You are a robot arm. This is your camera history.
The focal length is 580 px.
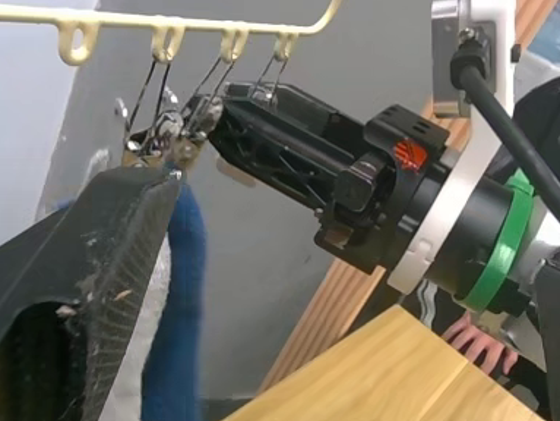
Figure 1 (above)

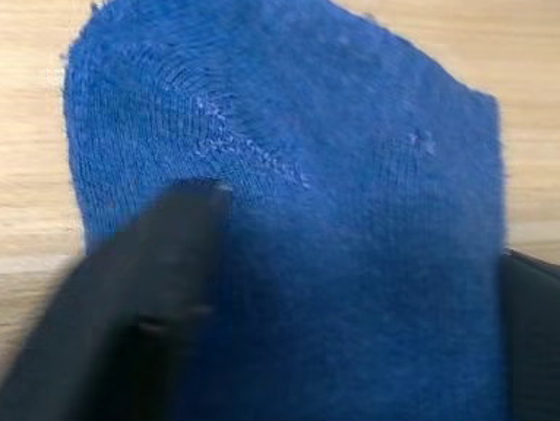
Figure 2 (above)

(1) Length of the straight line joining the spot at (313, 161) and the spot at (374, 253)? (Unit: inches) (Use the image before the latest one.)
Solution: The direct distance between the spot at (313, 161) and the spot at (374, 253) works out to 1.6 in.
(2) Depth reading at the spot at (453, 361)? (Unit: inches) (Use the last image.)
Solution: The spot at (453, 361) is at a depth of 3.7 in.
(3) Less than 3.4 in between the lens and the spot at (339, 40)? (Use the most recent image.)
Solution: no
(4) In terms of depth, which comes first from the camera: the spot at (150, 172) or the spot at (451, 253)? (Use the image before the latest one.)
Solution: Out of the spot at (150, 172) and the spot at (451, 253), closest to the camera is the spot at (150, 172).
